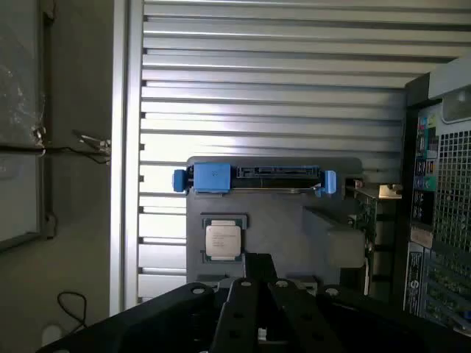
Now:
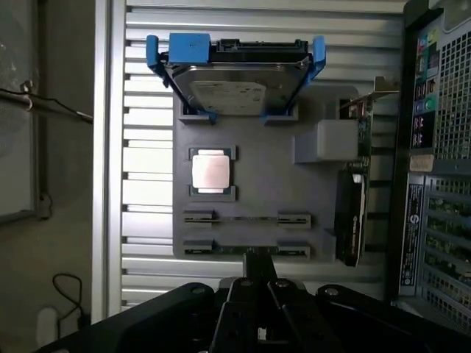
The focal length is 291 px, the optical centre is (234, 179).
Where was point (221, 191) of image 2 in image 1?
[232, 258]
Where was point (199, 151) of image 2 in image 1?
[212, 222]
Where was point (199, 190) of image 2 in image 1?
[212, 258]
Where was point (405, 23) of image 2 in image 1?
[406, 100]
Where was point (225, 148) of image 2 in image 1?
[237, 219]
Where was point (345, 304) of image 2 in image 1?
on the gripper
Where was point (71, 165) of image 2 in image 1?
[76, 185]
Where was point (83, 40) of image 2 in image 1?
[87, 63]
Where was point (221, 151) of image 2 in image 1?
[233, 222]
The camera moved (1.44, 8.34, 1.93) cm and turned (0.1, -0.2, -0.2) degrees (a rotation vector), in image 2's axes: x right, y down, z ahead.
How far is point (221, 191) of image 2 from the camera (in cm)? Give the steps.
Match in image 1: (232, 258)
Lens distortion: small
With the camera's turn undone = (232, 258) rotated by (-0.1, 0.2, 0.2) degrees = (233, 259)
Shift in y = 259 - 191 = 68 px
Pixels from centre = 259 - 179 = 80 px
Depth = (focal length × move down - pixels from centre × move ahead) / shift = (291 × 8.34 - 80 × 1.93) / 68 = (2426.94 - 154.4) / 68 = 2272.54 / 68 = 33.4 cm
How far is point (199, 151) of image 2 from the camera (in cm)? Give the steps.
Match in image 1: (212, 222)
Lens distortion: small
With the camera's turn undone = (212, 222) rotated by (-0.1, 0.2, 0.2) degrees = (213, 222)
Shift in y = 222 - 151 = 71 px
Pixels from centre = 222 - 179 = 43 px
Depth = (focal length × move down - pixels from centre × move ahead) / shift = (291 × 8.34 - 43 × 1.93) / 71 = (2426.94 - 82.99) / 71 = 2343.95 / 71 = 33.0 cm
